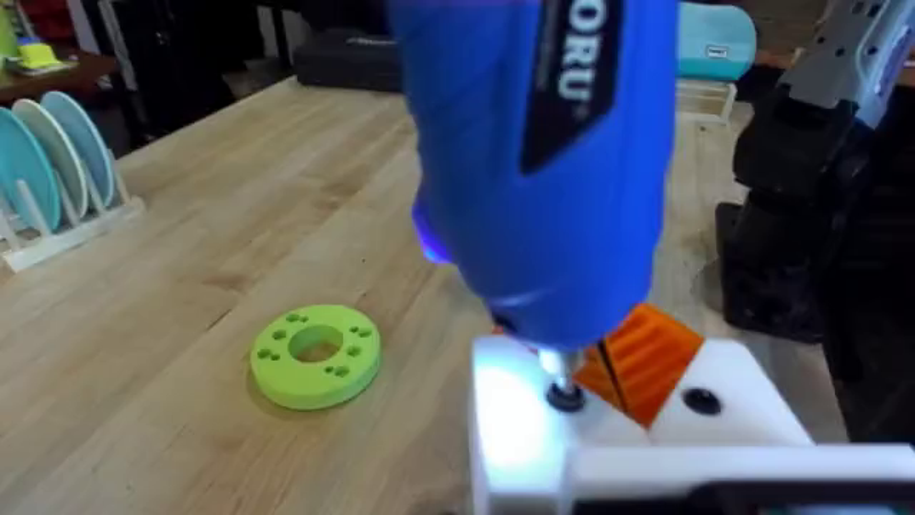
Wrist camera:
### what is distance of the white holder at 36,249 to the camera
about 0.47 m

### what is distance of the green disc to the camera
about 0.38 m

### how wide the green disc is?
about 0.09 m

